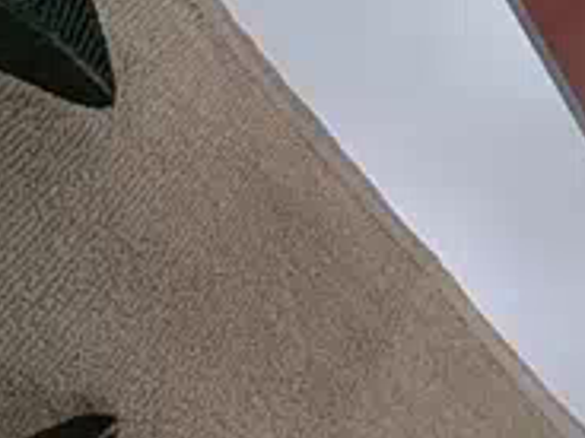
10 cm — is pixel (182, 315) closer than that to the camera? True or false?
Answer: false
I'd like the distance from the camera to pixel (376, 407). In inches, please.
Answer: 10.0 in
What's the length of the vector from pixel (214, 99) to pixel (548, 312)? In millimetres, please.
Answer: 211 mm
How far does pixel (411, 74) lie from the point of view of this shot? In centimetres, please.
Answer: 30.4 cm
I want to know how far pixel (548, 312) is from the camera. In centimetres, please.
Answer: 34.3 cm
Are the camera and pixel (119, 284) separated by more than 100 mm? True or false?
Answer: true
